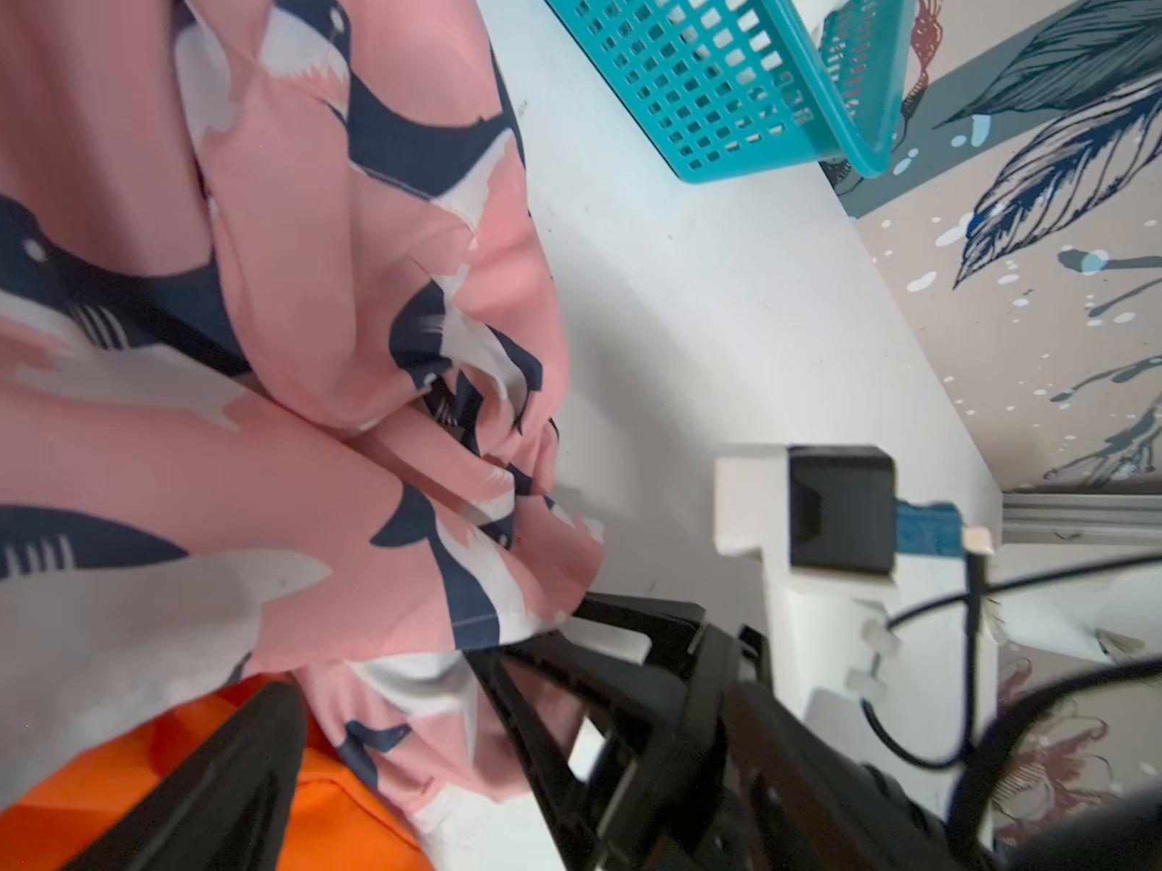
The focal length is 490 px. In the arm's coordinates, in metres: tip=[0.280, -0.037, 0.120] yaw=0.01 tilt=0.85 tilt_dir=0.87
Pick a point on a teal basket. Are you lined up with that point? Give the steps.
Teal basket: pixel (742, 101)
Where the gripper would land if lowered vertically: (350, 606)
Error right in the picture ≈ 0.167 m
Error up in the picture ≈ 0.225 m
Picture right, in the arm's axes = (cos(yaw), sin(yaw)) = (cos(0.01), sin(0.01)) = (1.000, 0.010)
Picture up, in the arm's axes = (-sin(yaw), cos(yaw)) = (-0.010, 1.000)
Move = error right × picture right + error up × picture up = 0.167 × (1.000, 0.010) + 0.225 × (-0.010, 1.000) = (0.165, 0.227) m
New position = tip + move = (0.280, -0.037) + (0.165, 0.227) = (0.445, 0.190) m
Length of the move = √(0.165² + 0.227²) = 0.281 m
Lined up (within 0.02 m)? 0.281 ≥ 0.02, so no
